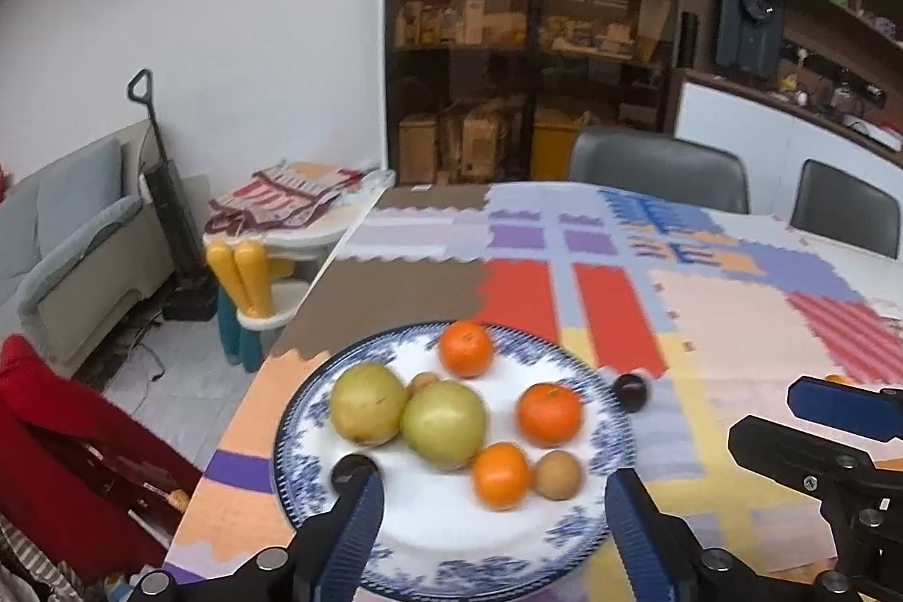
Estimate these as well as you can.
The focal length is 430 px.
Prompt: If I drew a straight line from the blue-patterned plate near [442, 551] to the orange near [501, 472], how long would it be? In inches, please.
Response: 2.0 inches

Prompt: will need to grip the orange near [501, 472], how wide is it
In inches, please.
Response: 1.2 inches

Prompt: How far is the orange near [501, 472] from where the picture was taken? In inches, please.
Response: 8.5 inches

Prompt: Quick one: depth of the blue-patterned plate? In inches, please.
Response: 8.0 inches

